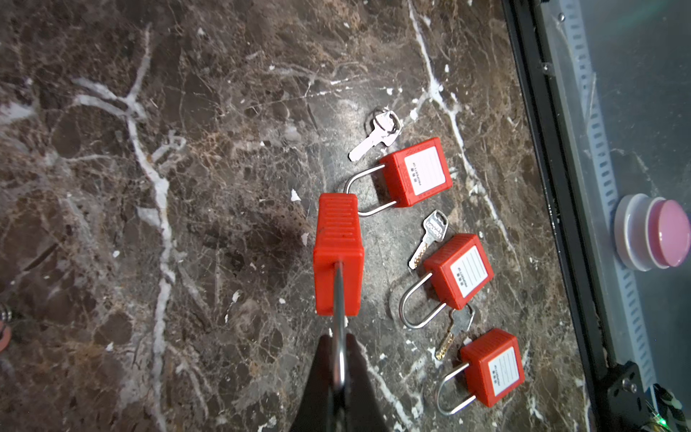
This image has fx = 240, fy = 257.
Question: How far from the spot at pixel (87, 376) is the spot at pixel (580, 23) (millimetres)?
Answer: 531 mm

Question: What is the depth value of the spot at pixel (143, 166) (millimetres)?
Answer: 139 mm

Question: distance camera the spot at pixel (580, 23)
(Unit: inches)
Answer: 11.3 in

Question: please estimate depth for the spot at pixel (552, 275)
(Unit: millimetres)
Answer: 256 mm

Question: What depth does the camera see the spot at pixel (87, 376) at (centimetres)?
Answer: 12.6 cm

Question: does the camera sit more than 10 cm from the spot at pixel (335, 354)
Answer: nope

